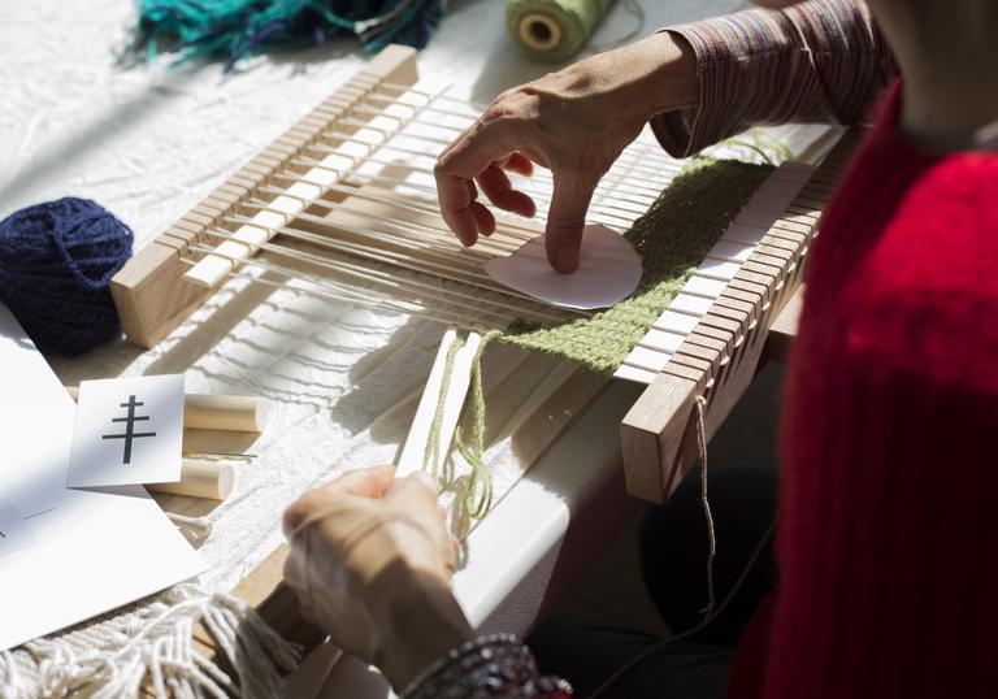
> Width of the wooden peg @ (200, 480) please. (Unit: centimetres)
2.3 centimetres
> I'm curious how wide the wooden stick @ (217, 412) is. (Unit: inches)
0.8 inches
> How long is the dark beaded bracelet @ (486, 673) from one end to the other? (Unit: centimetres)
8.0 centimetres
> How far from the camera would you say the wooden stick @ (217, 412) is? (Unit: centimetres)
112.3 centimetres
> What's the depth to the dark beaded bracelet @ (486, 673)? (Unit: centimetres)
88.3 centimetres
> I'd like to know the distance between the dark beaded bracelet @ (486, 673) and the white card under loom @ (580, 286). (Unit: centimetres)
34.8 centimetres
